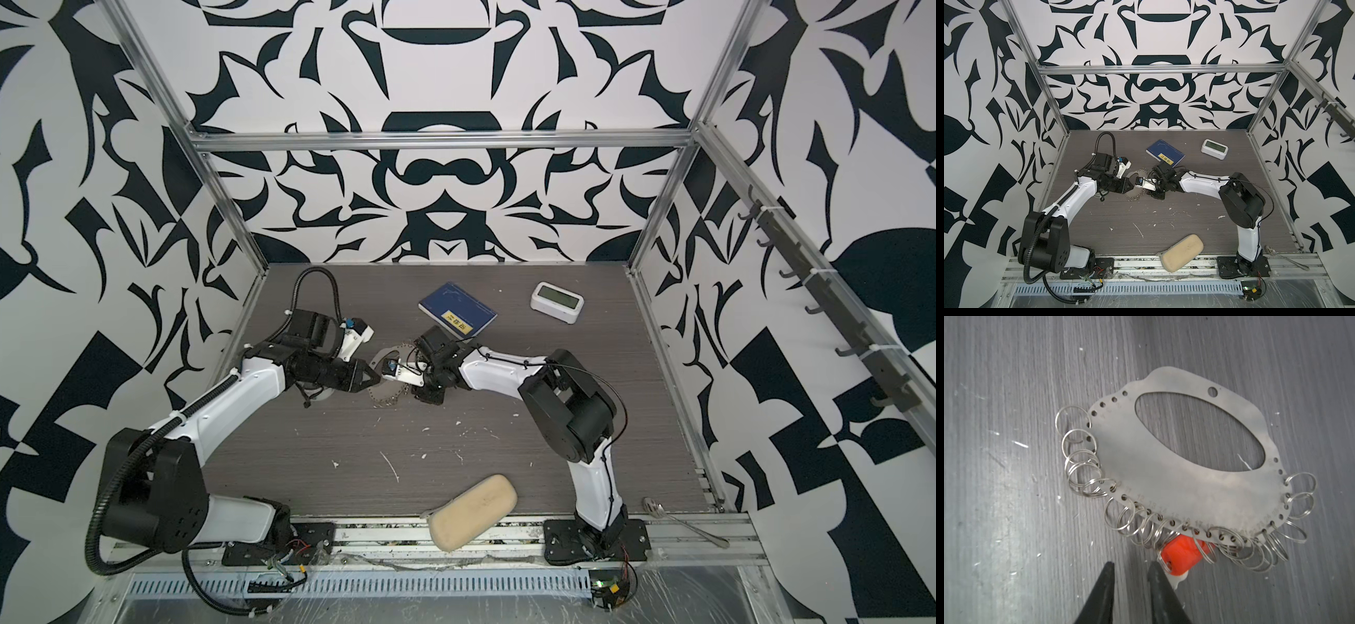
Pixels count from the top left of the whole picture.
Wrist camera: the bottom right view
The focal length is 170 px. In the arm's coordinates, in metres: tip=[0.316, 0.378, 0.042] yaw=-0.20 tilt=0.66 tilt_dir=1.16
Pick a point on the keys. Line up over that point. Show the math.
Keys: pixel (1181, 553)
Going straight down, the gripper lands at: (1125, 556)
Error right in the image ≈ 0.037 m
Error up in the image ≈ 0.001 m
Image right, in the arm's axes = (cos(yaw), sin(yaw)) = (cos(-0.20), sin(-0.20)) = (0.980, -0.199)
Image up, in the arm's axes = (-sin(yaw), cos(yaw)) = (0.199, 0.980)
Move = error right · image right + error up · image up = 0.037 · (0.980, -0.199) + 0.001 · (0.199, 0.980) = (0.036, -0.006) m
Target = tip + move = (0.316, 0.378) + (0.036, -0.006) = (0.352, 0.372) m
Distance to move = √(0.036² + (-0.006)²) = 0.036 m
Lined up before the move (within 0.02 m)? 0.036 ≥ 0.02, so no
